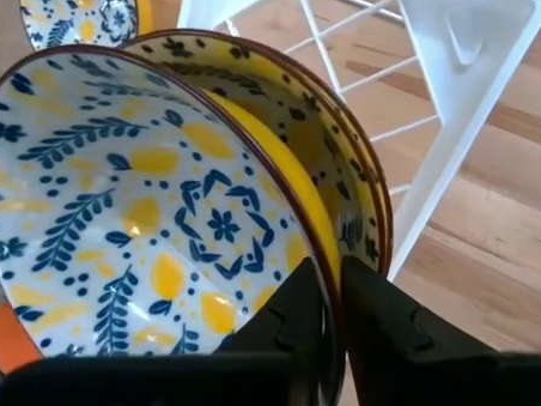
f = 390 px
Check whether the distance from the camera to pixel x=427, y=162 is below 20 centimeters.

yes

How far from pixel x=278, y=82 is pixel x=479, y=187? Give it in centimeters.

About 23.5 centimeters.

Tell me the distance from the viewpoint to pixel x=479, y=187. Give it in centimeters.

It's roughly 28.7 centimeters from the lens.

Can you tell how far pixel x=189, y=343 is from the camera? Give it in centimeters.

I'd say 15.4 centimeters.

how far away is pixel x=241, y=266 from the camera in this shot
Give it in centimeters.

Somewhere near 15.0 centimeters.

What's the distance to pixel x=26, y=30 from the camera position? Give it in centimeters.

Around 34.4 centimeters.

